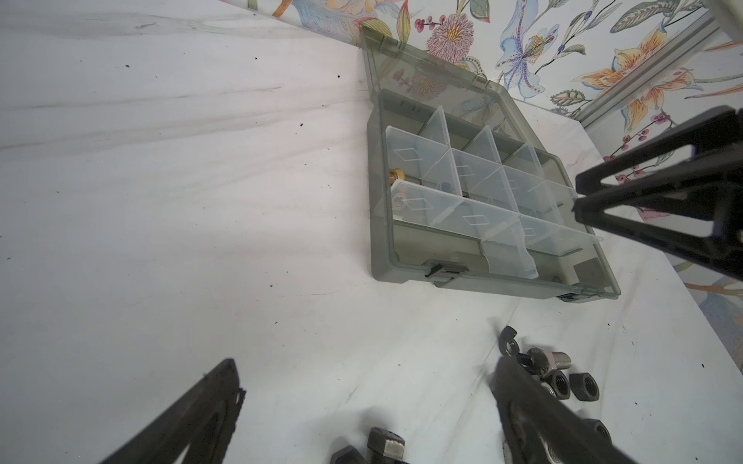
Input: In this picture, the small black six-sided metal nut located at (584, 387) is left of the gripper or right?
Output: Looks like right.
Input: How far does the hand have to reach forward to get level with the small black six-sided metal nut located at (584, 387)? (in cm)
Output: 9.9 centimetres ahead.
